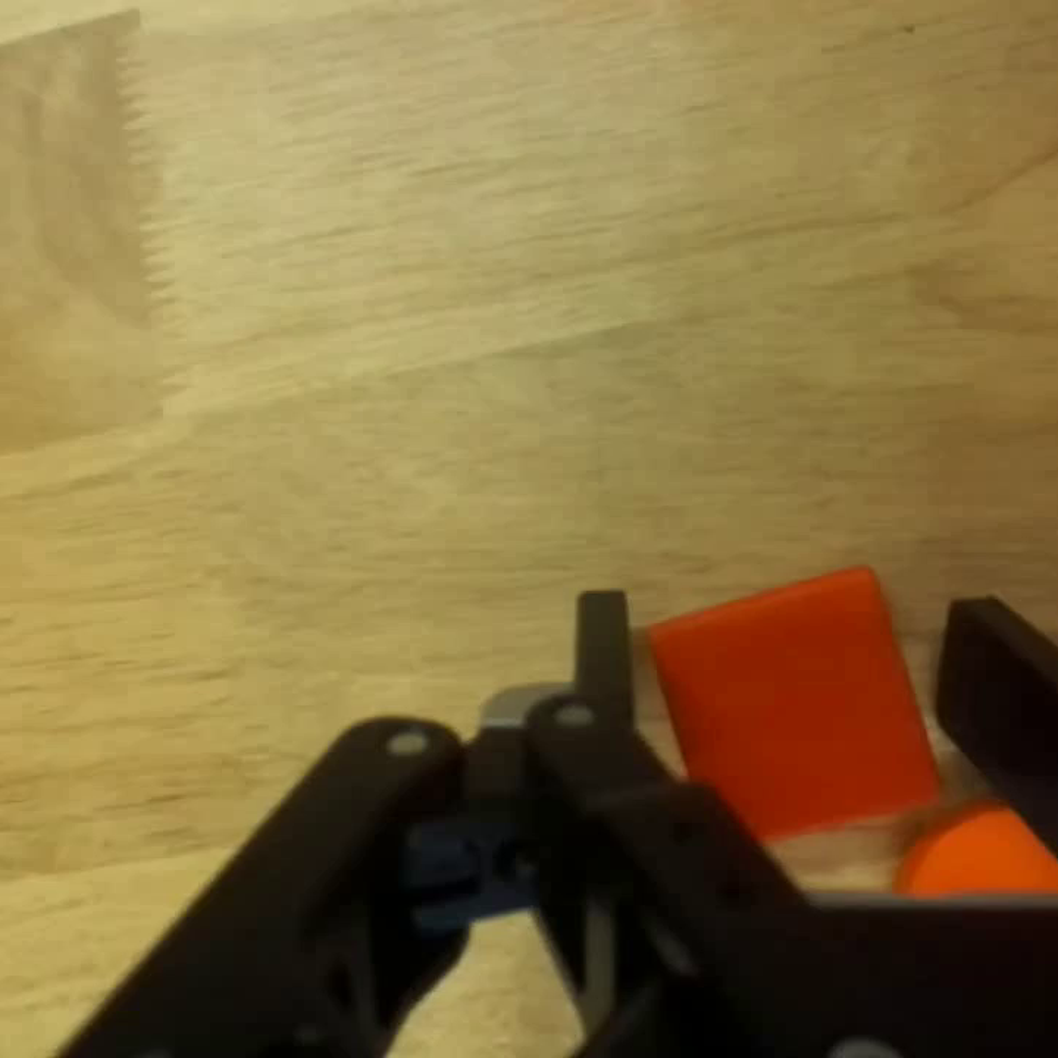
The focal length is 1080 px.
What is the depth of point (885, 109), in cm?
17.5
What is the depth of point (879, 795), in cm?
14.3
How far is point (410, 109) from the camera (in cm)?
18.8
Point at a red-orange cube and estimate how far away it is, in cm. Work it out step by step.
Location: (800, 711)
Edges: (758, 594), (829, 828)
Size in pixels = √((829 - 758)² + (828 - 594)²) = 245 px
Physical size ≈ 3.3 cm
Distance from the camera = focal length · physical size / size in pixels = 1080 · 3.3 / 245 = 14.5 cm
